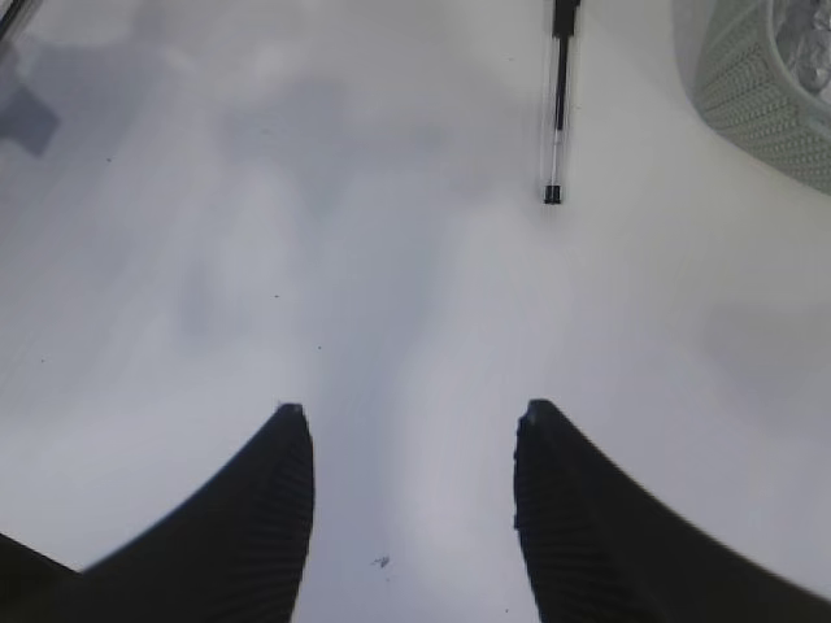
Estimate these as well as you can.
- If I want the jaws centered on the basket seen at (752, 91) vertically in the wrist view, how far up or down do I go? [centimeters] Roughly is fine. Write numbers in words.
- Four centimetres up
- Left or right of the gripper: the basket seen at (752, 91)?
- Right
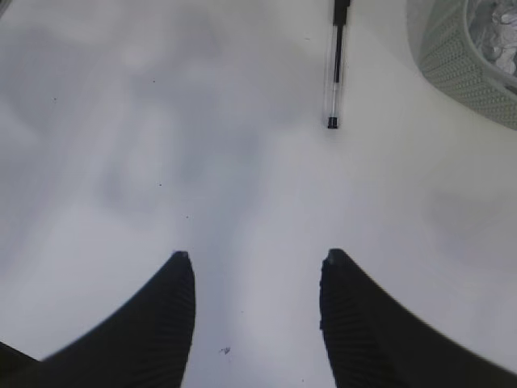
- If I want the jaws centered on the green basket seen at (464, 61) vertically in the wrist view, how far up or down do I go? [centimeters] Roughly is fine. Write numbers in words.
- Four centimetres up
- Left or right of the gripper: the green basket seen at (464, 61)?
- Right
